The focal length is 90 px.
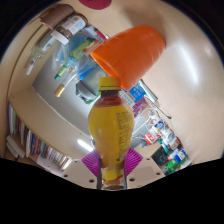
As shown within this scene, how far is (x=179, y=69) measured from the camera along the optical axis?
103mm

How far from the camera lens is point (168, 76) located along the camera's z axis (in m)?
0.151

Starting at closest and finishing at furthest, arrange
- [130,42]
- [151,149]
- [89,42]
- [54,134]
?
[130,42], [89,42], [54,134], [151,149]

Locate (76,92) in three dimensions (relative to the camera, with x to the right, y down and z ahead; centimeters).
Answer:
(-13.9, -7.3, 31.2)

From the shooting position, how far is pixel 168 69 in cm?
13.3

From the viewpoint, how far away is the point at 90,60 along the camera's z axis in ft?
0.849

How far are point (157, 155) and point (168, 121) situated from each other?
0.506m

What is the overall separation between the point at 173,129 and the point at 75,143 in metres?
0.565

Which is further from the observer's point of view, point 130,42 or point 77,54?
point 77,54

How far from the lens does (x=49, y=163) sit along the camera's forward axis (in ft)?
1.252

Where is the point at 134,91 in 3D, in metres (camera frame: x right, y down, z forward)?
(0.101, -0.092, 0.385)

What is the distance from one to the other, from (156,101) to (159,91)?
10.9cm

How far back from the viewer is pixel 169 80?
15.9cm

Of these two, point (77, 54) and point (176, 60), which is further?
point (77, 54)

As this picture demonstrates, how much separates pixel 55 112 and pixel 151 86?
572mm

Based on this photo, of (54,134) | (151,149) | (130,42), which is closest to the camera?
(130,42)

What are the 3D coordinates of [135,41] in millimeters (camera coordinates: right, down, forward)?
(26, -80, 72)

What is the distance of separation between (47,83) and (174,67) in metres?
0.717

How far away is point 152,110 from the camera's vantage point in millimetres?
499

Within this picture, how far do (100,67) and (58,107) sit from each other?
1.605 feet

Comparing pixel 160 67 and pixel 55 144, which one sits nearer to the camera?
pixel 160 67

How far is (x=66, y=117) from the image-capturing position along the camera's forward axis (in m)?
0.622

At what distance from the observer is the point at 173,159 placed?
441mm
